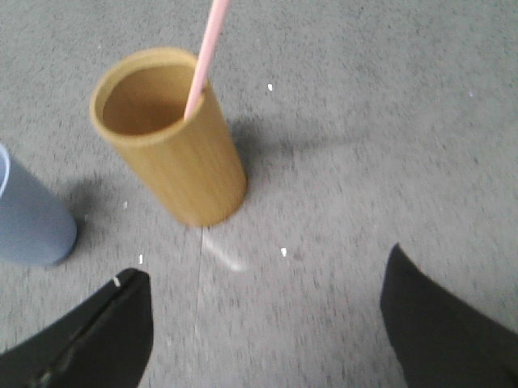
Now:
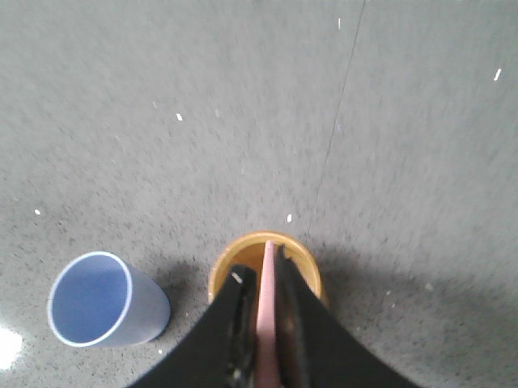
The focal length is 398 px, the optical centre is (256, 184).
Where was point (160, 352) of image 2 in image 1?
[73, 268]
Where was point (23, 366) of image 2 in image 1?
out of view
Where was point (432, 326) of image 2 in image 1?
[342, 151]
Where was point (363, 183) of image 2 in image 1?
[253, 63]
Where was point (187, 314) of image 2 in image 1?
[98, 224]
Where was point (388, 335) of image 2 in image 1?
[304, 173]
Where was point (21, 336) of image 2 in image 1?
out of view
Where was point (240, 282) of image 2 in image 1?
on the gripper
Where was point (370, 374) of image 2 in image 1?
on the gripper
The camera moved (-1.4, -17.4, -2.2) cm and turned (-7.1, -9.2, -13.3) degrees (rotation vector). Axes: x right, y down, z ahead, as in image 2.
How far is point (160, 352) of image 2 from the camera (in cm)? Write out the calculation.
In image 1: (73, 268)
Lens distortion: small
Corrected for the turn = (73, 268) rotated by (7.1, 9.2, 13.3) degrees = (139, 181)
Parallax in y = 181 - 352 = -171 px
Pixels from centre = 181 - 184 = -3 px
Depth = (focal length × move down - pixels from centre × move ahead) / parallax = (398 × (-17.4) - (-3) × (-2.2)) / (-171) = (-6925.2 - 6.6) / (-171) = -6931.8 / (-171) = 40.5 cm
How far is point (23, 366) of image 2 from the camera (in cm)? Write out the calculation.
In image 1: out of view, so can't triangulate
Depth ≈ 43.7 cm
